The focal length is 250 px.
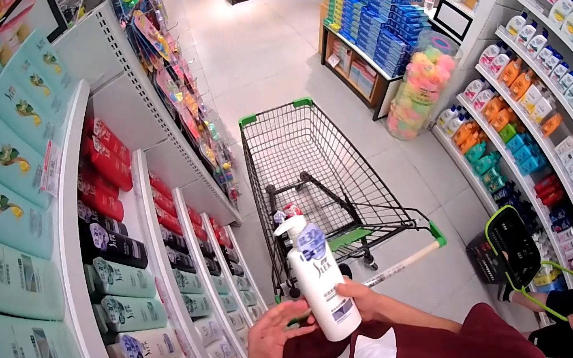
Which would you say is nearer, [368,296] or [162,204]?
[368,296]

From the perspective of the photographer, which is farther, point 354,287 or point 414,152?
point 414,152

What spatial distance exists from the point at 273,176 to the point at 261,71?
1.550 m

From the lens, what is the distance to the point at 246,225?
1700 millimetres

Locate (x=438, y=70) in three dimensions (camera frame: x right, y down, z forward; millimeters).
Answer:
(897, -683, 1197)

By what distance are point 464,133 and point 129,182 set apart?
2013 mm

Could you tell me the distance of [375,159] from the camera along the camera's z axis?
1.705m

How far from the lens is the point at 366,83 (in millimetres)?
1888

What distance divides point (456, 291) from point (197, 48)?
12.154ft

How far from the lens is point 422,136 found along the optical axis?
185.5 cm

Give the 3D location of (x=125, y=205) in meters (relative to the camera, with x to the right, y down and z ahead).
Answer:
(-0.478, 0.067, 0.618)

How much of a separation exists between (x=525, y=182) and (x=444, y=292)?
3.171 ft

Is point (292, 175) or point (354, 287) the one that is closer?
point (354, 287)

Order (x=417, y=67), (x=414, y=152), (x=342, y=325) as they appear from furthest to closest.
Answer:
(x=414, y=152) > (x=417, y=67) > (x=342, y=325)

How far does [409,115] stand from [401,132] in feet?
0.575

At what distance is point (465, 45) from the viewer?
1.070m

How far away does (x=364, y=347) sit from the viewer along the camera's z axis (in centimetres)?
28.1

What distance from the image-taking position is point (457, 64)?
1153 mm

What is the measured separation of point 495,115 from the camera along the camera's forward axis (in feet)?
3.838

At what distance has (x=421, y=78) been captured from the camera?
131.1 centimetres

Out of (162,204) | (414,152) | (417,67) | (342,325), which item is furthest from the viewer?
(414,152)

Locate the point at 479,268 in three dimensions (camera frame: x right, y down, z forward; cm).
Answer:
(135.9, 62.8, 128.8)

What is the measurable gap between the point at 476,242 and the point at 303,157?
126.6 centimetres
